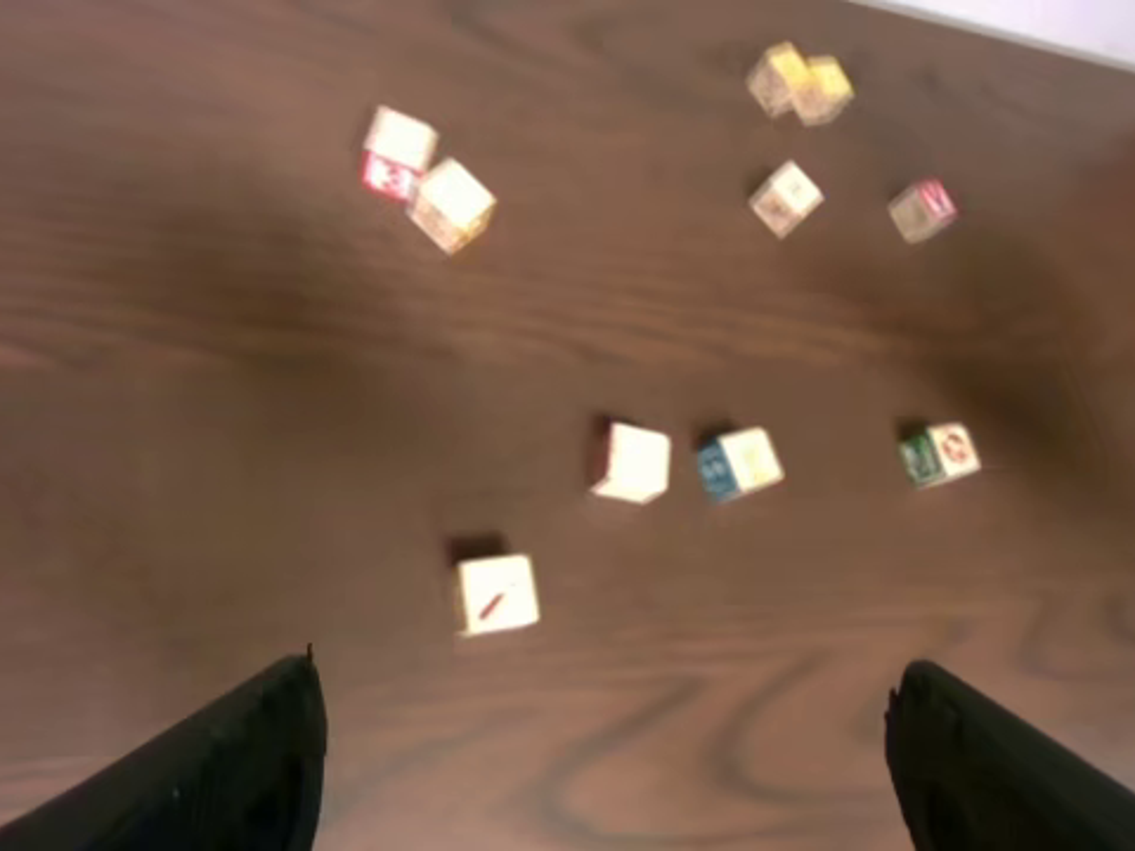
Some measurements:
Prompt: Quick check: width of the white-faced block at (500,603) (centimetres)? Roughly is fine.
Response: 3 cm

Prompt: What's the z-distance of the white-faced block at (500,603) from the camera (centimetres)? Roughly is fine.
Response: 34 cm

